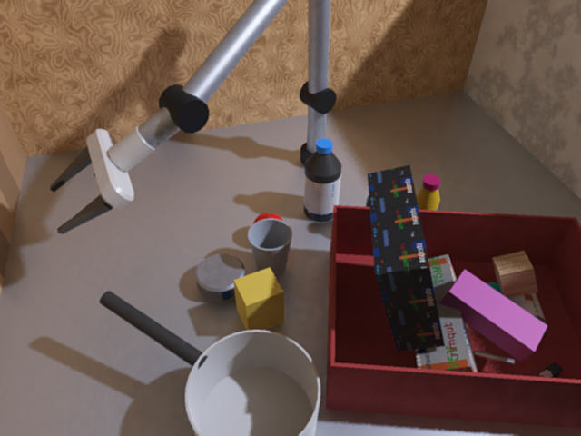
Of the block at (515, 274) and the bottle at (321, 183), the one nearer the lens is the block.
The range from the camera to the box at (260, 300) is 28.4 inches.
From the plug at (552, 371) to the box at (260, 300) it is 17.5 inches.
